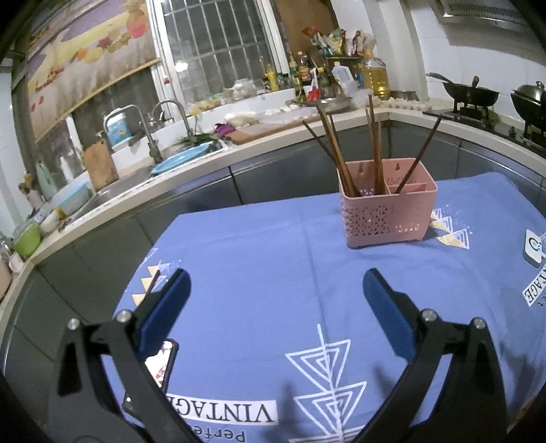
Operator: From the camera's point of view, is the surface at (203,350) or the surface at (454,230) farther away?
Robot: the surface at (454,230)
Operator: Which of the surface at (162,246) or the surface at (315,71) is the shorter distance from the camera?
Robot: the surface at (162,246)
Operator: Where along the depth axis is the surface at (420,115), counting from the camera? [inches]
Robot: about 25.9 inches
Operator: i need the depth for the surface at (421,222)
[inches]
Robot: about 11.5 inches
